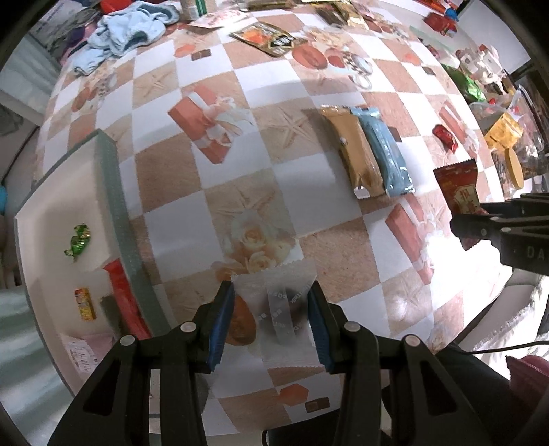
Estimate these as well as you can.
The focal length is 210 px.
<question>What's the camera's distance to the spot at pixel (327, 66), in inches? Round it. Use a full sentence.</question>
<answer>The distance from the camera to the spot at pixel (327, 66) is 7 inches.</answer>
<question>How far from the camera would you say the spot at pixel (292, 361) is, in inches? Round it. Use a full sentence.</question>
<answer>Measured from the camera, the spot at pixel (292, 361) is 5 inches away.</answer>
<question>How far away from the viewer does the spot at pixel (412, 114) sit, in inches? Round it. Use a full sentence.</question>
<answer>Seen from the camera, the spot at pixel (412, 114) lies at a depth of 7 inches.</answer>
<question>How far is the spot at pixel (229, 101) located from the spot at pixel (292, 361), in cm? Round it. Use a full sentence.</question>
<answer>The actual distance between the spot at pixel (229, 101) and the spot at pixel (292, 361) is close to 24 centimeters.</answer>
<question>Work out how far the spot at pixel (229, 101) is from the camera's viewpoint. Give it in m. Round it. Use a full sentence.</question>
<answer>The estimated depth of the spot at pixel (229, 101) from the camera is 0.18 meters.</answer>
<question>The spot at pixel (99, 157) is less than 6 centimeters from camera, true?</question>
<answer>no</answer>
